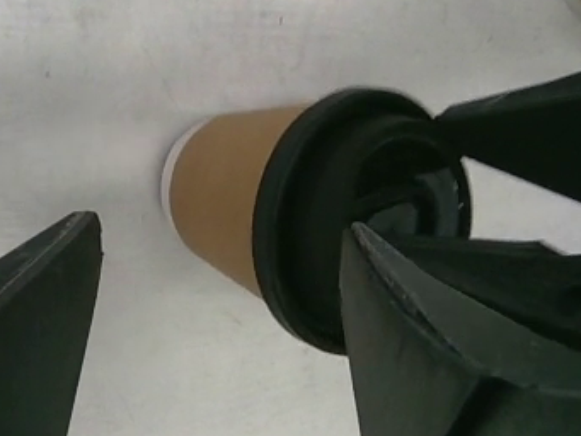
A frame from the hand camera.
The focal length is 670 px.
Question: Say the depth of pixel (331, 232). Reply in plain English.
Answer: From where the picture was taken, pixel (331, 232) is about 7.6 in away.

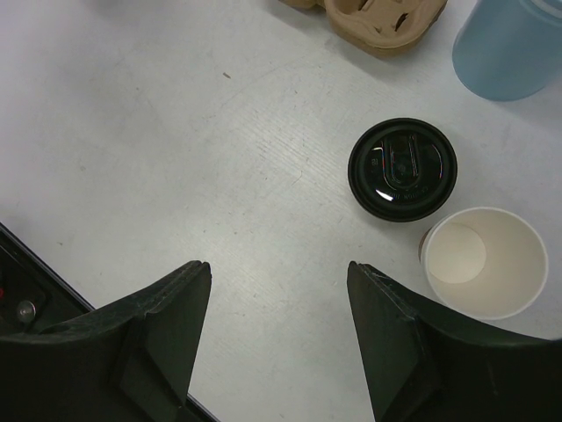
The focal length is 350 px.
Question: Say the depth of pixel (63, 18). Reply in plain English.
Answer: From where the picture was taken, pixel (63, 18) is about 18.9 in away.

